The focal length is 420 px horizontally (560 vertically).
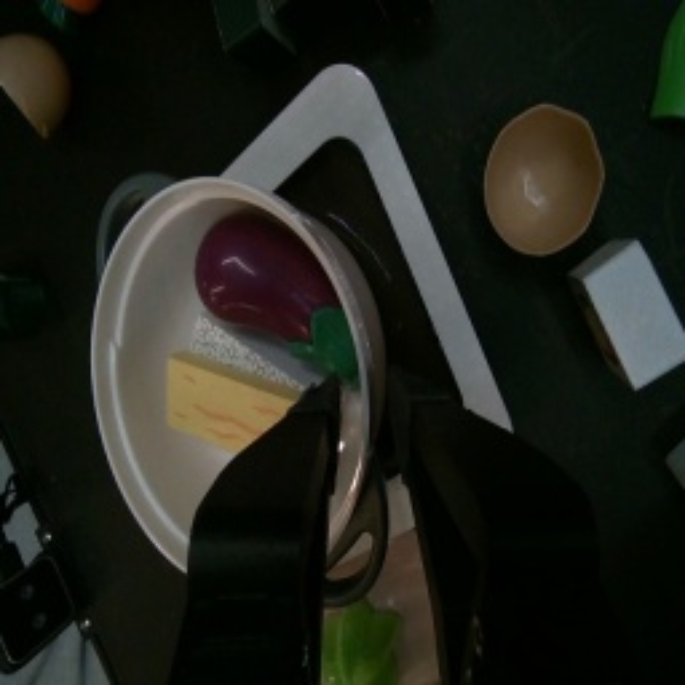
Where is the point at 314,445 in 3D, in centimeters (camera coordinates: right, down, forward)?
(-0.7, 1.8, 9.6)

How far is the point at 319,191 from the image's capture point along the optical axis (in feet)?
0.534

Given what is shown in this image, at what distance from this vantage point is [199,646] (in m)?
0.068

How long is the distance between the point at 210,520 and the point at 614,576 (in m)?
0.145

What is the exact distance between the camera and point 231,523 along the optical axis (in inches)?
2.90

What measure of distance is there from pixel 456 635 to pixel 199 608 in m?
0.061

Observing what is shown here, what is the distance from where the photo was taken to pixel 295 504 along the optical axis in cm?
7.7

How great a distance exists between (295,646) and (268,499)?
0.77 inches

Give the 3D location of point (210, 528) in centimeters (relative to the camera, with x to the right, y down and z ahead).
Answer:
(-2.3, 2.5, 7.3)

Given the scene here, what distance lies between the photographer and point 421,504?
0.378 feet

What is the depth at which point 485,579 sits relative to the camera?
71 mm

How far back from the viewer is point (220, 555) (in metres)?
0.071

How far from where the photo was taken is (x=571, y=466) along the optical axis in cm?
14.8

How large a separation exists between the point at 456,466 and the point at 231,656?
4.8cm

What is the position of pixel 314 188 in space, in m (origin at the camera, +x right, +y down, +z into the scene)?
(-0.012, -0.044, 0.163)

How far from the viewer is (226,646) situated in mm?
67
